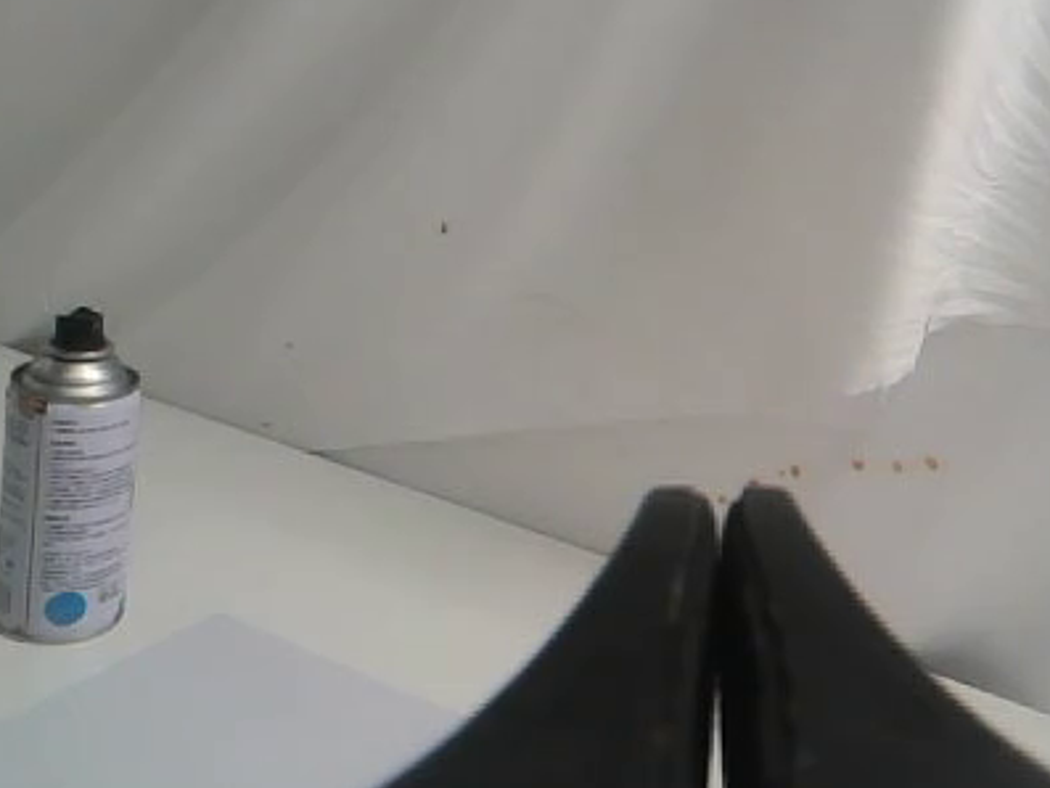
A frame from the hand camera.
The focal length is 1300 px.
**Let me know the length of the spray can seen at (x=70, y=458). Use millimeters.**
~168 millimeters

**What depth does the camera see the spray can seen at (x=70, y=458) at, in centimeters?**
~63.2 centimeters

